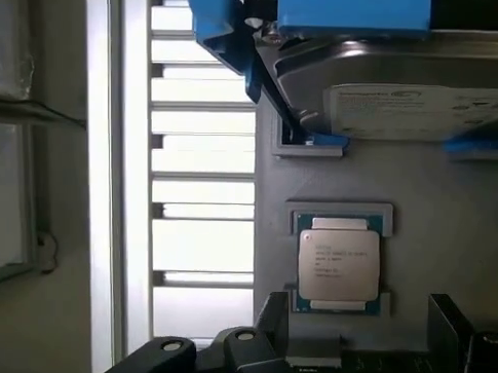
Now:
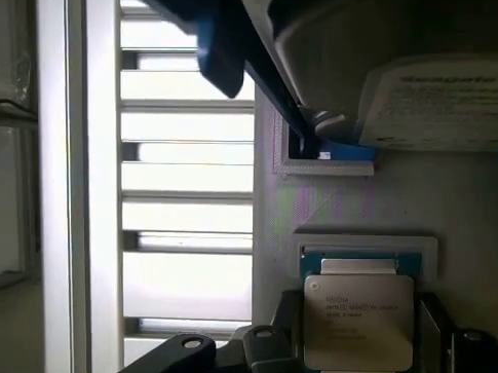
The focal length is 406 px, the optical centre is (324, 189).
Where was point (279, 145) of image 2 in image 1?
[275, 134]
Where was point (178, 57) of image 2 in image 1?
[195, 67]
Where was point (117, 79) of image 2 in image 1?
[148, 85]
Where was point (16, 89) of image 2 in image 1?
[19, 89]
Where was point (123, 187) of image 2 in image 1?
[153, 169]
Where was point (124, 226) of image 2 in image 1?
[154, 199]
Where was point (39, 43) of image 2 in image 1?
[87, 57]
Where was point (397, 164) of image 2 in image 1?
[364, 149]
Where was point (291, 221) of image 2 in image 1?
[284, 192]
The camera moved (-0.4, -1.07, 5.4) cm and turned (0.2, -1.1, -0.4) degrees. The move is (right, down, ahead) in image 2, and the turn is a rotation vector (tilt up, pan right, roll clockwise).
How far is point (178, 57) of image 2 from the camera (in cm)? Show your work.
Same point in image 1: (195, 67)
Lens distortion: small
With the camera's turn undone = (195, 67) rotated by (-0.2, 1.1, 0.4) degrees = (205, 68)
Parallax in x = 205 - 178 = 27 px
Pixels from centre = 205 - 324 = -119 px
Depth = (focal length × move right - pixels from centre × move ahead) / parallax = (406 × (-0.4) - (-119) × 5.4) / 27 = (-162.4 - (-642.6)) / 27 = 480.2 / 27 = 17.8 cm
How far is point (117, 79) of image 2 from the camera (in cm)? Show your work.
Same point in image 1: (148, 85)
Lens distortion: small
With the camera's turn undone = (148, 85) rotated by (-0.2, 1.1, 0.4) degrees = (158, 86)
Parallax in x = 158 - 117 = 41 px
Pixels from centre = 158 - 324 = -166 px
Depth = (focal length × move right - pixels from centre × move ahead) / parallax = (406 × (-0.4) - (-166) × 5.4) / 41 = (-162.4 - (-896.4)) / 41 = 734 / 41 = 17.9 cm
